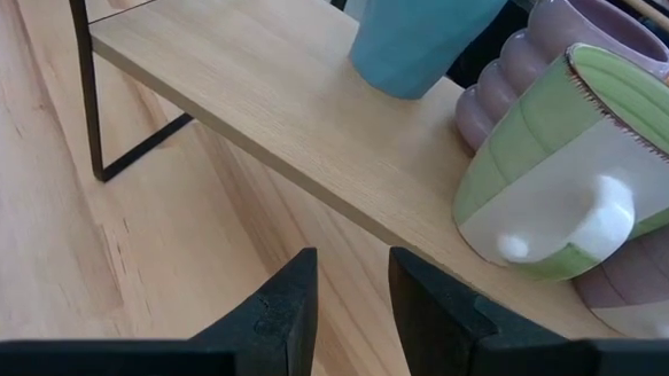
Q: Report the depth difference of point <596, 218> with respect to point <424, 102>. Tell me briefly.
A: About -6.7 inches.
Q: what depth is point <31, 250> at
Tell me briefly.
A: It's roughly 10.4 inches from the lens.
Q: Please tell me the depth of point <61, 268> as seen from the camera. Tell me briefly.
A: About 10.4 inches from the camera.
